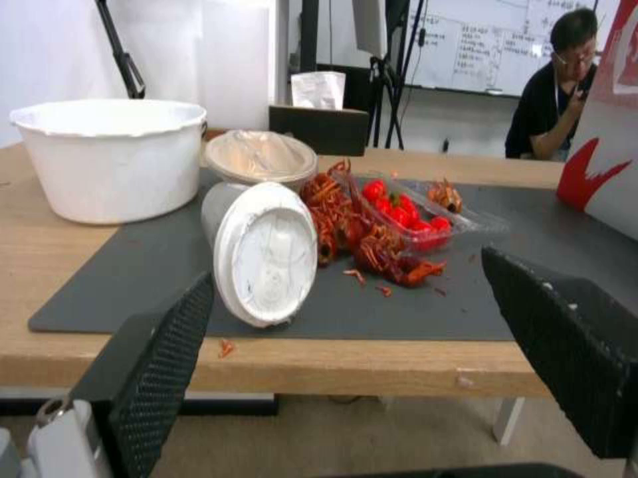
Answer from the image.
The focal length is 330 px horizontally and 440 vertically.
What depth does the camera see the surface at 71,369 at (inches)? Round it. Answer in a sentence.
Seen from the camera, the surface at 71,369 lies at a depth of 9 inches.

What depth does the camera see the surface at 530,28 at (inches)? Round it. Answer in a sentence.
Seen from the camera, the surface at 530,28 lies at a depth of 99 inches.

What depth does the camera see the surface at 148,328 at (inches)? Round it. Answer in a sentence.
Seen from the camera, the surface at 148,328 lies at a depth of 3 inches.

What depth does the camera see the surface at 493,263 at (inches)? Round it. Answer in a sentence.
Seen from the camera, the surface at 493,263 lies at a depth of 4 inches.

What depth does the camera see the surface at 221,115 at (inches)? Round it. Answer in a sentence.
Seen from the camera, the surface at 221,115 lies at a depth of 31 inches.

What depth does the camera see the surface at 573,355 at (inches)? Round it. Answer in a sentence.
Seen from the camera, the surface at 573,355 lies at a depth of 3 inches.

